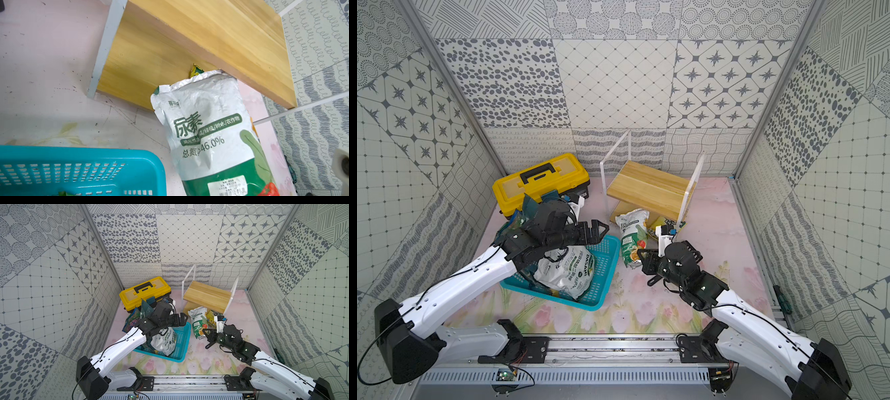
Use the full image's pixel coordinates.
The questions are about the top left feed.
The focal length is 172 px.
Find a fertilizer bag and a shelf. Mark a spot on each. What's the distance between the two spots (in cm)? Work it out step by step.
Fertilizer bag: pixel (212, 143), depth ≈ 18.2 cm
Shelf: pixel (196, 26), depth ≈ 19.4 cm
Difference in the image plane ≈ 12.3 cm
Depth difference = 19.4 - 18.2 = 1.2 cm
Distance = √(difference in the image plane² + depth difference²) = √(12.3² + 1.2²) = 12.4 cm
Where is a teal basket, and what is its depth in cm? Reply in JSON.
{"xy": [143, 159], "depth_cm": 22.9}
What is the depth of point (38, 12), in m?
0.31
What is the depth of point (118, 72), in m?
0.32
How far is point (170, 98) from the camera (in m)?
0.21
